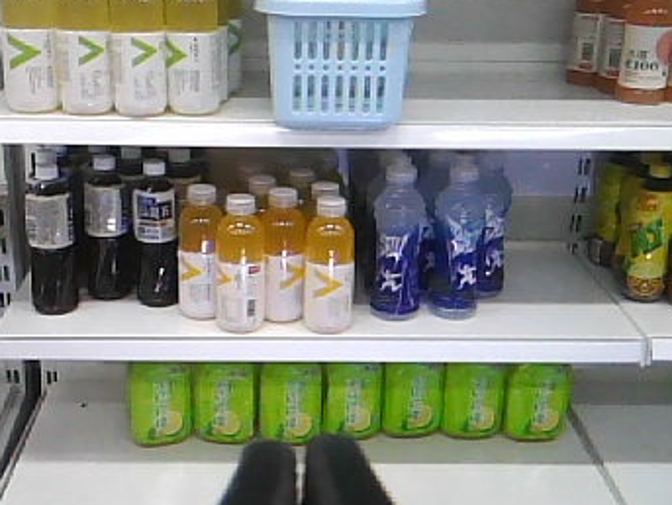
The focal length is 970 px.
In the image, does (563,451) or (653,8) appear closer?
(653,8)

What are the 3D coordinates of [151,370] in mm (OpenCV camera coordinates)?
(-275, 178, 1432)

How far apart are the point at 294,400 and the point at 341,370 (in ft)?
0.281

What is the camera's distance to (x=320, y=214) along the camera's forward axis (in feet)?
4.191

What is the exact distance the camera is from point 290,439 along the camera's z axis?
1.509 m

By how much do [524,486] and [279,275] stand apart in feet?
1.632

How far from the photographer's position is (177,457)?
1473 mm

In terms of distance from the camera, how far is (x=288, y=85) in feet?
3.758

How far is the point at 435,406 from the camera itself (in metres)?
1.547

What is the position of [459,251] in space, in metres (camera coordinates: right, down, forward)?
(0.171, -0.001, 1.351)

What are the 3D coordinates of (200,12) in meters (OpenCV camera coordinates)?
(-0.163, -0.289, 1.166)

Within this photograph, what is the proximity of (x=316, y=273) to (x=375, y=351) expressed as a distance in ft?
0.452

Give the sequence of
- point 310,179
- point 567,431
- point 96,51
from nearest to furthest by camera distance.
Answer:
point 96,51 < point 310,179 < point 567,431

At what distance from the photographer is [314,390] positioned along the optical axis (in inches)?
58.73

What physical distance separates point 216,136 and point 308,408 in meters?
0.506

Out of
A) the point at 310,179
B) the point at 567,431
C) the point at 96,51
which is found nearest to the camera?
the point at 96,51

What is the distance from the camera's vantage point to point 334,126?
46.20 inches

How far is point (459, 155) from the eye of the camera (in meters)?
1.327

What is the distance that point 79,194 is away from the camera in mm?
1367

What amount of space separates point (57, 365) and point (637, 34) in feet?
3.486

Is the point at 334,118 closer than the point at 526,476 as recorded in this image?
Yes

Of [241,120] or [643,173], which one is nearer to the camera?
[241,120]

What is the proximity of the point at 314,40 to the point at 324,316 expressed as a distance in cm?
38.1
